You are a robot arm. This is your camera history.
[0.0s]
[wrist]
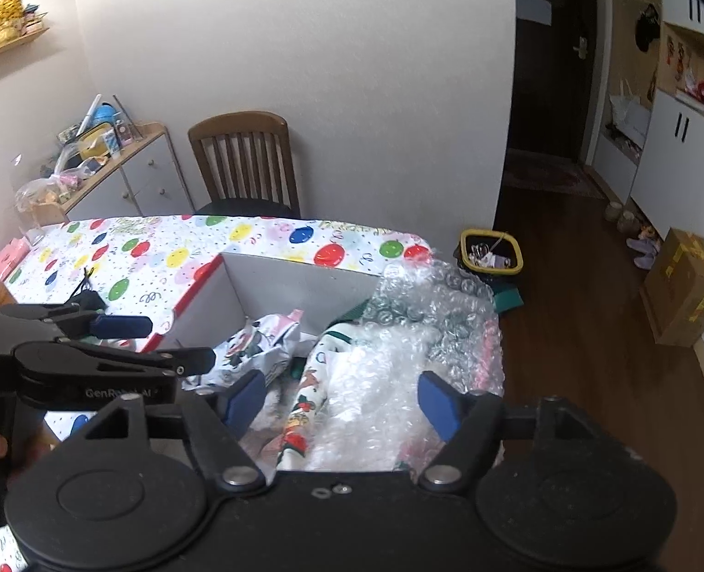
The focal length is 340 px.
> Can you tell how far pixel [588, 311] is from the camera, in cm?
130 cm
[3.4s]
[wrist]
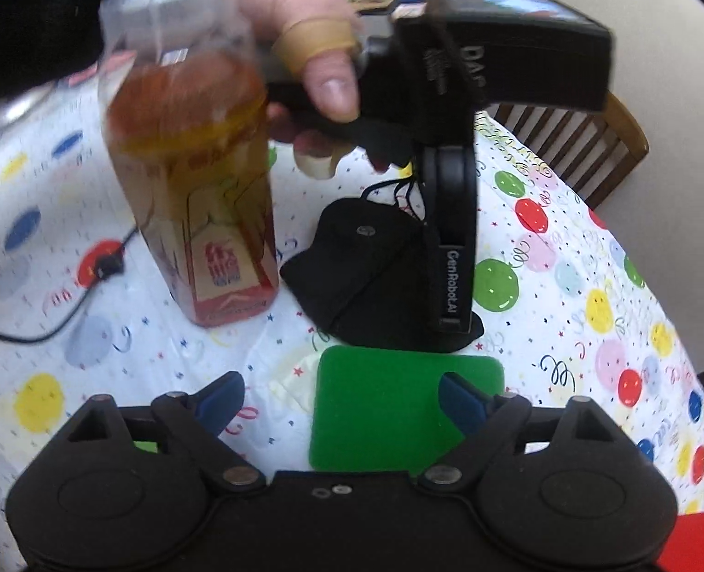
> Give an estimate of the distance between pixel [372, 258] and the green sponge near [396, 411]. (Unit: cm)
10 cm
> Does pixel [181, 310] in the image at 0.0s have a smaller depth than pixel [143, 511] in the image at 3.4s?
No
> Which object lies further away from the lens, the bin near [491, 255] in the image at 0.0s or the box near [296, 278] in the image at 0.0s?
The bin
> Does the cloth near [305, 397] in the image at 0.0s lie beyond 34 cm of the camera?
No
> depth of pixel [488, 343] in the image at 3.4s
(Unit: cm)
23 cm
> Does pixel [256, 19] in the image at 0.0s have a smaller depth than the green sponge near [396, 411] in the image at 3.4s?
No
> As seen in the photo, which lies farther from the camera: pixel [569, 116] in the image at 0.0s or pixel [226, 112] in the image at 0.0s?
Pixel [569, 116] in the image at 0.0s
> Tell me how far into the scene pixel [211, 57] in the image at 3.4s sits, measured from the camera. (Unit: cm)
8 cm
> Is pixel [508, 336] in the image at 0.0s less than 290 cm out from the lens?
Yes
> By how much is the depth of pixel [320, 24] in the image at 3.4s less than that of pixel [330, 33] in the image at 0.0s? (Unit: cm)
76 cm
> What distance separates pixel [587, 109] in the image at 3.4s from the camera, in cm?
9 cm
